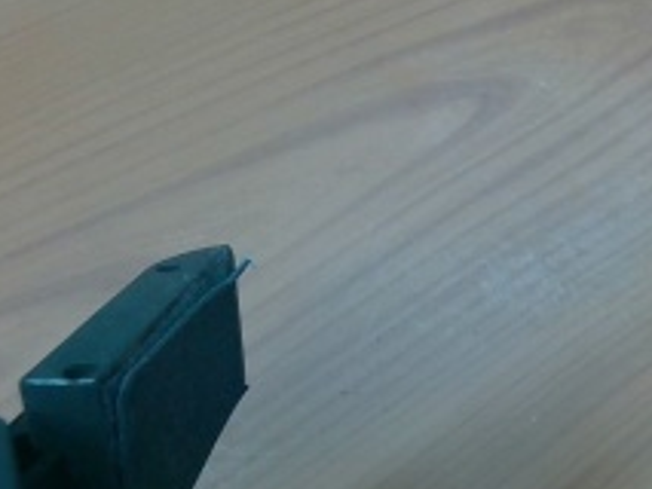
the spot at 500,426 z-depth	5.2 inches.
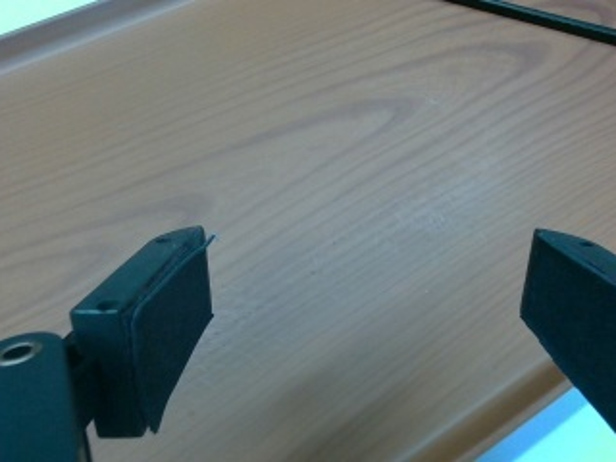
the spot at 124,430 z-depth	2.8 inches.
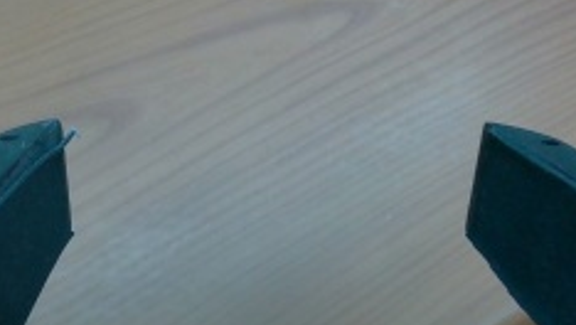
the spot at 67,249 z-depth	6.1 inches.
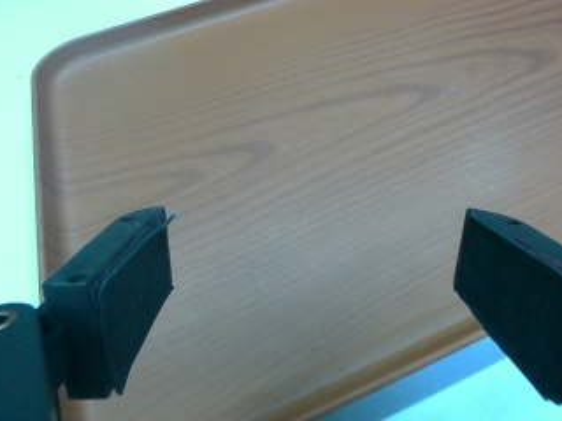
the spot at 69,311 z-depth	2.6 inches.
